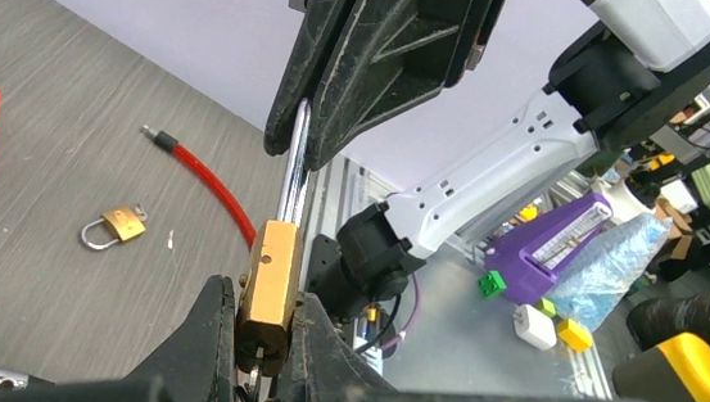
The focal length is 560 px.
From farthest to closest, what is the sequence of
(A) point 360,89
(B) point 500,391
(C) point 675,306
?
1. (C) point 675,306
2. (B) point 500,391
3. (A) point 360,89

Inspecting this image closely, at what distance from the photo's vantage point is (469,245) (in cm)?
97.0

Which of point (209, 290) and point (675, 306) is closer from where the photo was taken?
point (209, 290)

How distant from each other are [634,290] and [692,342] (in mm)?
1026

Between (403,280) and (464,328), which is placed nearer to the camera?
(403,280)

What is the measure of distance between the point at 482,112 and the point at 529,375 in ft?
1.303

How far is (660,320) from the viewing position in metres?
3.089

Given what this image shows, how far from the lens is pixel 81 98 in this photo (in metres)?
0.634

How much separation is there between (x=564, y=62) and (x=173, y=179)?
0.429 m

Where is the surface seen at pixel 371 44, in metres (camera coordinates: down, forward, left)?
(-0.044, 0.162, -0.004)

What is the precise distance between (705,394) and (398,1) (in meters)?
2.756

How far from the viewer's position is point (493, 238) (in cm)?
100.9

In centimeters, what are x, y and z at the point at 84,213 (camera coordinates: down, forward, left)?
(1.2, 53.3, 27.5)

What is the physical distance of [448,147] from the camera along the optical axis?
2.950 ft

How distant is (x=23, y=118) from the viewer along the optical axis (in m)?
0.560

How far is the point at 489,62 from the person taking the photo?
81.2 cm

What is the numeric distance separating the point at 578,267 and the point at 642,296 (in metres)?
2.964

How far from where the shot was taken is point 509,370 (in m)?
0.821

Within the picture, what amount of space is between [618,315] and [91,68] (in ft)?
10.611

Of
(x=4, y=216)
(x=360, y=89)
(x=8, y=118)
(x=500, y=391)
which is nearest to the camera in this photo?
(x=360, y=89)

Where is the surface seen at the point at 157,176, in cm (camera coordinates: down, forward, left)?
(-2.9, 63.1, 23.3)

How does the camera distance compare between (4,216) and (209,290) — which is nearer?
(209,290)

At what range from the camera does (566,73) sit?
0.520 metres
